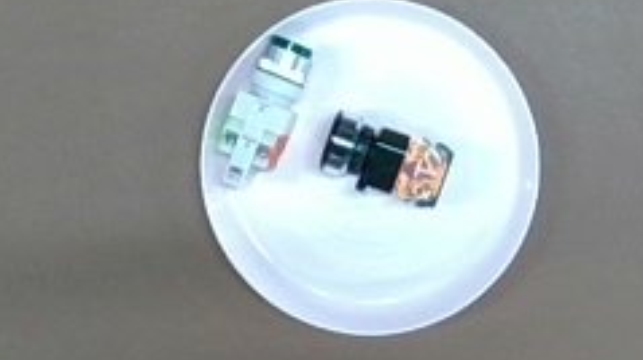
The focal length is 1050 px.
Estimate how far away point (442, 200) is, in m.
0.58
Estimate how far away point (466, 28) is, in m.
0.56
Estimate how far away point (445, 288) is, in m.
0.58
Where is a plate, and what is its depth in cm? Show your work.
Location: (361, 261)
Opposite edges: (200, 166), (539, 166)
Size in pixels = 539 - 200 = 339 px
Actual size ≈ 18.4 cm
Depth = focal length * actual size / size in pixels = 1050 * 18.4 / 339 = 57.0 cm
